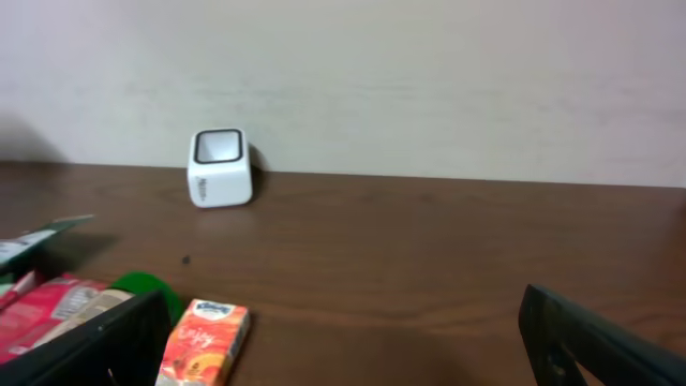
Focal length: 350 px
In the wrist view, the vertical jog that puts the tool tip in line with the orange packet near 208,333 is 148 mm down.
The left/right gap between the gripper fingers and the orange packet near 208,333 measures 106 mm to the left.
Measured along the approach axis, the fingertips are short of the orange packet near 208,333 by 132 mm.
